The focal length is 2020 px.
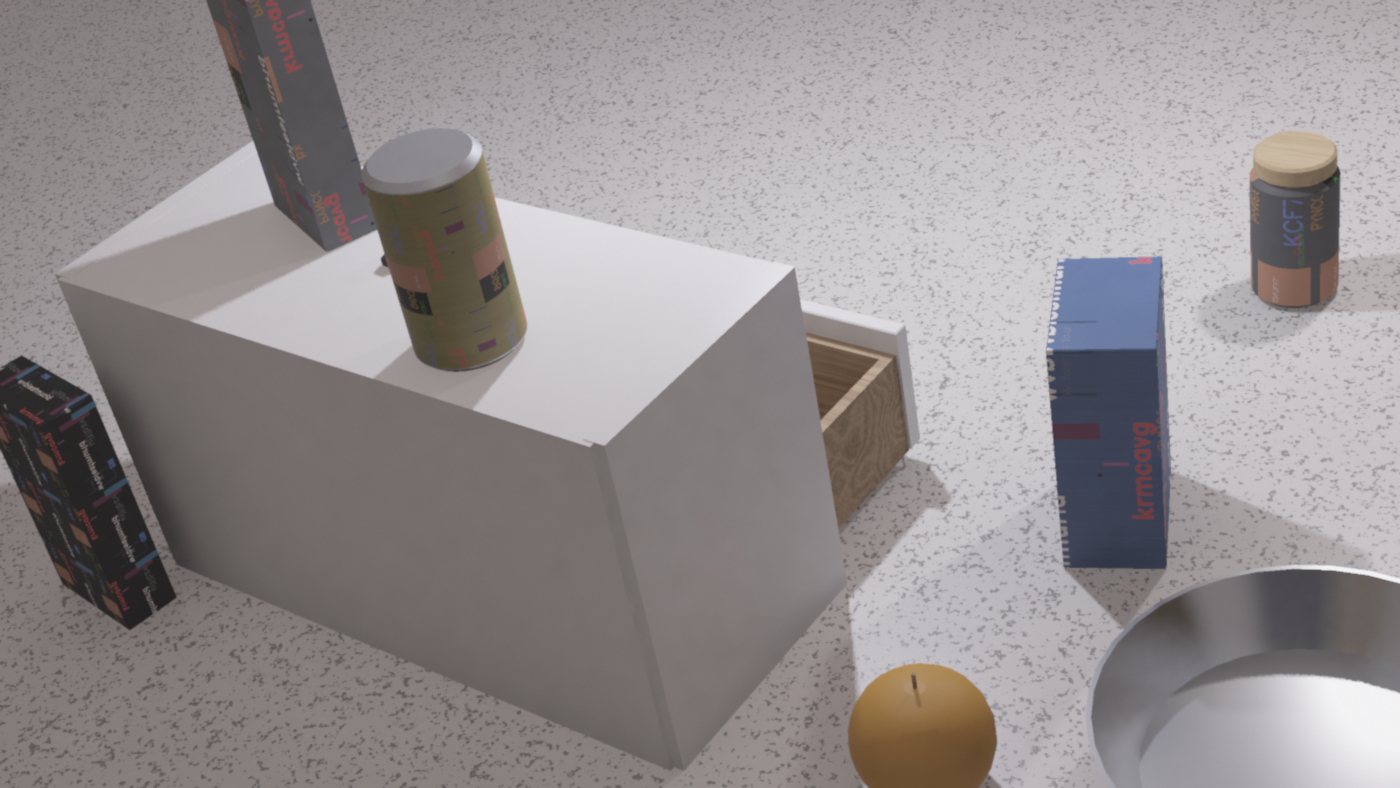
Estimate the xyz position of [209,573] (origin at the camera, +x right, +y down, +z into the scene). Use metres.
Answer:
(-0.341, 0.125, 1.402)

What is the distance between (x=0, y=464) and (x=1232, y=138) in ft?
3.35

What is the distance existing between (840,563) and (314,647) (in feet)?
1.16

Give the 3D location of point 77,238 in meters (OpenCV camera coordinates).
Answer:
(-0.573, -0.143, 1.855)

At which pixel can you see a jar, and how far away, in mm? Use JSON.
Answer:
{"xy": [1294, 219], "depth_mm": 1402}

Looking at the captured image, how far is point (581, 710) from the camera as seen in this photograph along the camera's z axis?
47.44 inches

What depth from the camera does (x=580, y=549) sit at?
1.10 metres

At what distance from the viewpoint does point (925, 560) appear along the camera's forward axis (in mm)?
1297

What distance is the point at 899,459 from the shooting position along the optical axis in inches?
53.56

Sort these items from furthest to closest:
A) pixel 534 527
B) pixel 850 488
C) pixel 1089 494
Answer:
1. pixel 850 488
2. pixel 1089 494
3. pixel 534 527

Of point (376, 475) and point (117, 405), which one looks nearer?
point (376, 475)

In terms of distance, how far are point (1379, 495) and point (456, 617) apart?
58.5 centimetres

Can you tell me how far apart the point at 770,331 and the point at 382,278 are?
246 millimetres

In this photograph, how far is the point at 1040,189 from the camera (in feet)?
5.39

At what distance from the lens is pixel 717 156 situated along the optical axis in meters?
1.78

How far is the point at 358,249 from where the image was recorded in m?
1.25

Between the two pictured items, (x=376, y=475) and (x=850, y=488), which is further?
(x=850, y=488)

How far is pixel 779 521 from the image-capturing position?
120.4 centimetres
